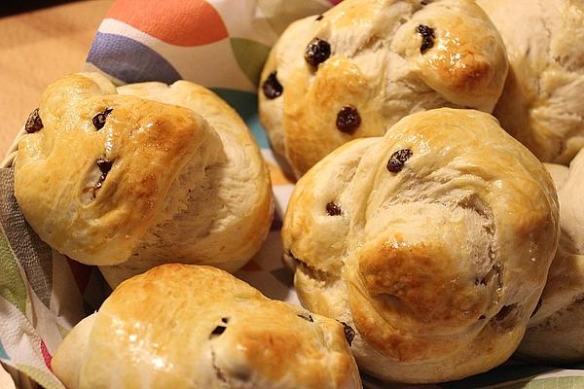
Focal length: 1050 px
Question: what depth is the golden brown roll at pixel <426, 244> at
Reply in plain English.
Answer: 32.7cm from the camera.

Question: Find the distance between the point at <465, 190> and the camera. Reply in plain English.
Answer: The point at <465, 190> sits about 33.6cm away.

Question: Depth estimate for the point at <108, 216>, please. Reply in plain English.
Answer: 34.6cm from the camera.

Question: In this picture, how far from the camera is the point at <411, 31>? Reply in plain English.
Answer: Close to 38.3cm.

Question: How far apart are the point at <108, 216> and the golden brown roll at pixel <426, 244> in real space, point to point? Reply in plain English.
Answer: The distance is about 10.5cm.

